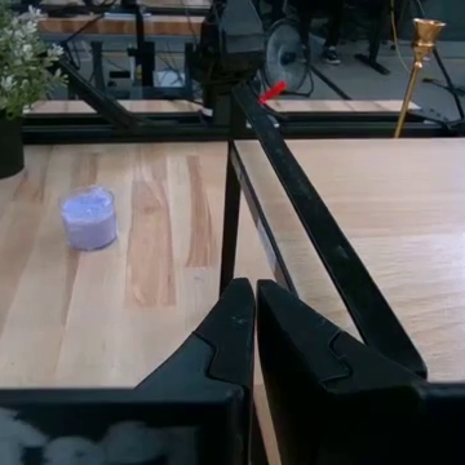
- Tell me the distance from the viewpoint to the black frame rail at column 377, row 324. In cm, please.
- Its depth is about 10.0 centimetres.
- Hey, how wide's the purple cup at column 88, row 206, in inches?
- About 1.8 inches.
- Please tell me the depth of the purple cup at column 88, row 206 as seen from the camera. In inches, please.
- Maybe 15.6 inches.
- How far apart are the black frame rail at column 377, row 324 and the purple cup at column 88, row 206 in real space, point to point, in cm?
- Roughly 34.1 centimetres in a straight line.
